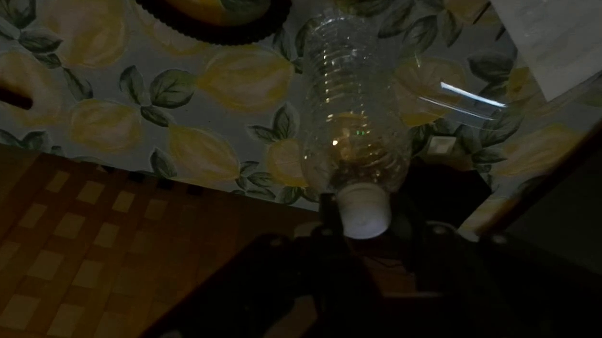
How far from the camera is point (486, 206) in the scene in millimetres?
433

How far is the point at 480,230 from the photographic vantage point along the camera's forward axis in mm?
469

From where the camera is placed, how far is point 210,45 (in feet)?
1.004

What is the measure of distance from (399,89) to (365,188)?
193 mm

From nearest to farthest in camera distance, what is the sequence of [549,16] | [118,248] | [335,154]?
[335,154]
[549,16]
[118,248]

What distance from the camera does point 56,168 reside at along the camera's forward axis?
596 mm

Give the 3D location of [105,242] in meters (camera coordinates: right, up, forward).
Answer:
(-0.314, -0.118, 0.565)

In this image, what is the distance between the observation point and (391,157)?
0.179m

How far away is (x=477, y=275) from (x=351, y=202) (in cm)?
7.1

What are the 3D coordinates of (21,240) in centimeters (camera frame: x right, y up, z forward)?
(-41.4, -10.6, 52.1)

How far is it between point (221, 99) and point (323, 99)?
16.9 centimetres

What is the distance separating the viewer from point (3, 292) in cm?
48.3

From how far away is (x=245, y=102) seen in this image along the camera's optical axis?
1.132 ft

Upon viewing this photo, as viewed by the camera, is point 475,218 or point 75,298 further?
point 75,298

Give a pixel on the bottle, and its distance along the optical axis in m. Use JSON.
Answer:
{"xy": [355, 103], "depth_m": 0.193}

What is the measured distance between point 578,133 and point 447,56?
173 millimetres

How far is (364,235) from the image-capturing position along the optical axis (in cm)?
16.4

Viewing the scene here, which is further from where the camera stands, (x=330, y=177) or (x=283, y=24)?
(x=283, y=24)
